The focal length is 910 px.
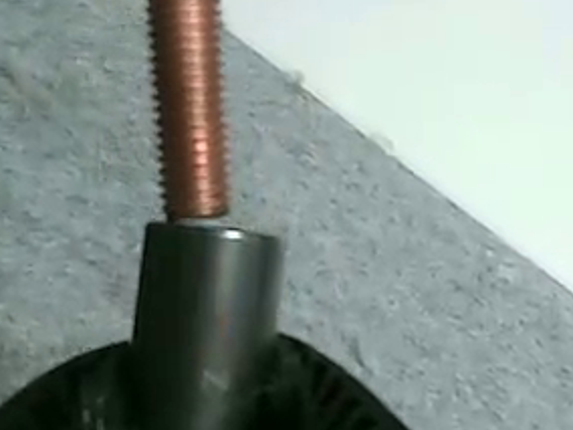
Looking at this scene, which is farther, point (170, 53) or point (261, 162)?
point (261, 162)

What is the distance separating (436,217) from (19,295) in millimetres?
242

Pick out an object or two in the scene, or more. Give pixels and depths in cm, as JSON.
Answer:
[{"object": "sleeve", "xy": [204, 311], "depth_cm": 11.6}]

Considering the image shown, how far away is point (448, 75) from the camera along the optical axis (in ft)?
1.559

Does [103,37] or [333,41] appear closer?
[103,37]

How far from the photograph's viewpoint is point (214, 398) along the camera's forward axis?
0.116 metres

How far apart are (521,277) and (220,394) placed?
14.26 inches

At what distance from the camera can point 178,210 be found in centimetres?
11.8

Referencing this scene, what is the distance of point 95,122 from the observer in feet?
1.277

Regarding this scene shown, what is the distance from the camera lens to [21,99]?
37.7 cm

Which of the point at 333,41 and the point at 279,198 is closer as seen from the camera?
the point at 279,198

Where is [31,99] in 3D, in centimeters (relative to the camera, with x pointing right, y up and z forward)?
(-10.8, 4.9, 38.1)

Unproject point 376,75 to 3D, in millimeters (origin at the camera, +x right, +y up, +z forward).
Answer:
(49, 76, 495)

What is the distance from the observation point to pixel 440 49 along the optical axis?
473mm

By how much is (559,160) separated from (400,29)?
4.17 inches

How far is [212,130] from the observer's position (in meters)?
0.116

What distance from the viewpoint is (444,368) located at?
1.210 feet

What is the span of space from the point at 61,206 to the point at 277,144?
143 millimetres
